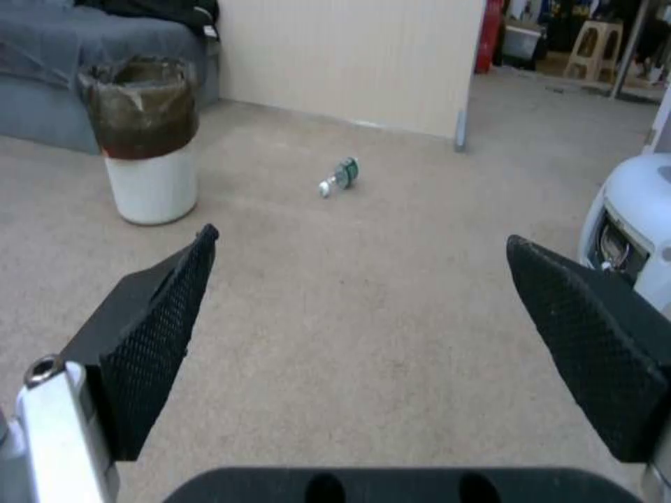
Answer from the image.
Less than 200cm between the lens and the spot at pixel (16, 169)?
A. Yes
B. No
A
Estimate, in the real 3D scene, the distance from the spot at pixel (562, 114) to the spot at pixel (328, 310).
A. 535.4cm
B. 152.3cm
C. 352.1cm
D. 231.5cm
D
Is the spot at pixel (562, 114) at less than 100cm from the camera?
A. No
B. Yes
A
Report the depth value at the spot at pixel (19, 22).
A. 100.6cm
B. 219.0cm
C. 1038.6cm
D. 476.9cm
A
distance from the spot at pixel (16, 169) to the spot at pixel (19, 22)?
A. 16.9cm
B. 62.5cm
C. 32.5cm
C
